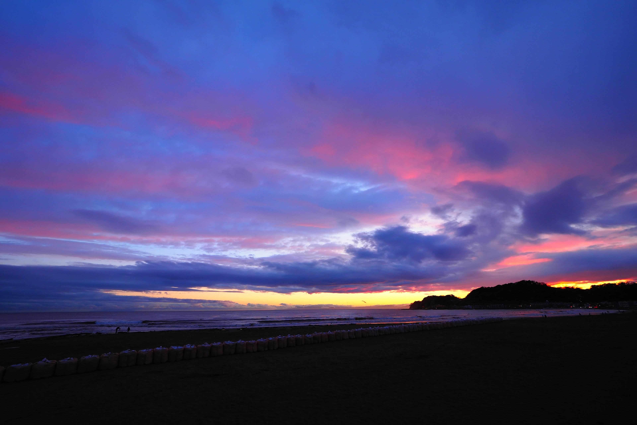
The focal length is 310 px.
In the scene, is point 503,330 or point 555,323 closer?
point 503,330

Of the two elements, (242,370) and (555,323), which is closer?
(242,370)

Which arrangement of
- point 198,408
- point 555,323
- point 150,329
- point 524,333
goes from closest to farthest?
point 198,408 → point 524,333 → point 555,323 → point 150,329

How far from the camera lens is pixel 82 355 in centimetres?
1858

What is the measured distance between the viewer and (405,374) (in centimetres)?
1073

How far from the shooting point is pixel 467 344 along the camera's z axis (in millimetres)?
18391

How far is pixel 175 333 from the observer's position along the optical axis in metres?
33.2

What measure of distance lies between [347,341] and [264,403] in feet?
45.9

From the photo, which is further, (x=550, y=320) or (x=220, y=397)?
(x=550, y=320)

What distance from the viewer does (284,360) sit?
1420 cm

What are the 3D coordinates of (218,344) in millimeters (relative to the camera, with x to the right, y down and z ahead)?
(-5135, 6760, 15883)

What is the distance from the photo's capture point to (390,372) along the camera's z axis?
36.9 feet

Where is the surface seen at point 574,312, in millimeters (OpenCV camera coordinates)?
(59212, 23235, 71750)

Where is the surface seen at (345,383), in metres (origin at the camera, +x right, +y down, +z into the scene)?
(0.84, 5.35, 9.68)

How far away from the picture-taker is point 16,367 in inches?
427

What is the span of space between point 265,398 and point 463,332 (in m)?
22.9

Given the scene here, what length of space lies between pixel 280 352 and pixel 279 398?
8810 millimetres

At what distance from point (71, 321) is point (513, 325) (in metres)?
88.4

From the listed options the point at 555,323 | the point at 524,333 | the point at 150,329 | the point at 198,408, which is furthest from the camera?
the point at 150,329

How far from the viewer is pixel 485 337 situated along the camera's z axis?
21656 millimetres

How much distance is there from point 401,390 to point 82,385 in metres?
10.2

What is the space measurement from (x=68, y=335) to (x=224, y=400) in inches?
1454

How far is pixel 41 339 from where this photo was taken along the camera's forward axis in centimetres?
2981
